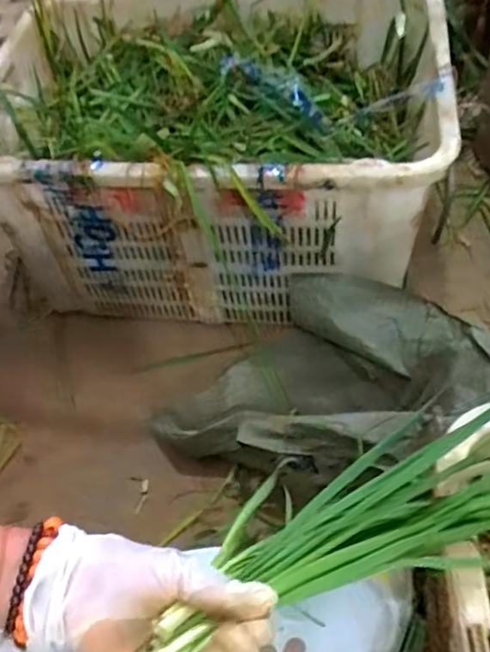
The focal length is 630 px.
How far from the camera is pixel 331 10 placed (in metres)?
1.11

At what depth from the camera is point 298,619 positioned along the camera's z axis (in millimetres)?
400

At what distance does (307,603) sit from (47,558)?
0.565ft

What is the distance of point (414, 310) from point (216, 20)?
0.63 metres

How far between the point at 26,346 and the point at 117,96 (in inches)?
19.41

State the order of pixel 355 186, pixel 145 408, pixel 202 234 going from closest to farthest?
pixel 355 186
pixel 202 234
pixel 145 408

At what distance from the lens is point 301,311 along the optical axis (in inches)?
39.91

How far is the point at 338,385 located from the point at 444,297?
285 mm

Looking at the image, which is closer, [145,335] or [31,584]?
[31,584]

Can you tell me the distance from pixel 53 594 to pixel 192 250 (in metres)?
0.67

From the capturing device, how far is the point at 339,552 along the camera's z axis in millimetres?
379

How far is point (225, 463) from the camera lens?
35.66 inches

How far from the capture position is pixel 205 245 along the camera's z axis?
938 millimetres

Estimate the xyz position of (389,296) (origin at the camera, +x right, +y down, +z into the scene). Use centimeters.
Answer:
(22.4, -4.6, 99.0)

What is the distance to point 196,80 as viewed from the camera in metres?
1.11

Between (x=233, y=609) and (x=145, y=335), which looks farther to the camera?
(x=145, y=335)

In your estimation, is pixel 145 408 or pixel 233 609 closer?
pixel 233 609

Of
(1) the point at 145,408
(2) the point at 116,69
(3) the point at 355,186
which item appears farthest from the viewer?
(2) the point at 116,69

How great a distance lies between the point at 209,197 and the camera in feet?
2.79

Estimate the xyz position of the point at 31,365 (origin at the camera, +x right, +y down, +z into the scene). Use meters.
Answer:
(-0.384, 0.071, 1.126)

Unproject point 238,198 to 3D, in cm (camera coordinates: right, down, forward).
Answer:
(-0.9, -17.2, 85.4)

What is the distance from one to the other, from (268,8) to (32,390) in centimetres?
80.0

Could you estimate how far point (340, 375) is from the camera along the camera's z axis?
3.350ft
